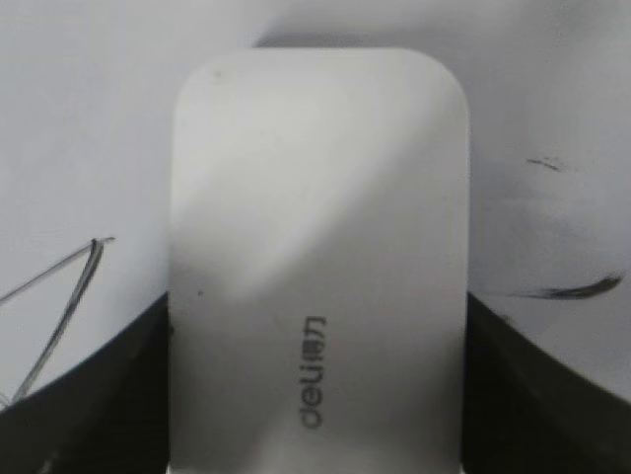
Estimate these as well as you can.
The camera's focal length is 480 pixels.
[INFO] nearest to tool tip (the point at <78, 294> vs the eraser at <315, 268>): The eraser
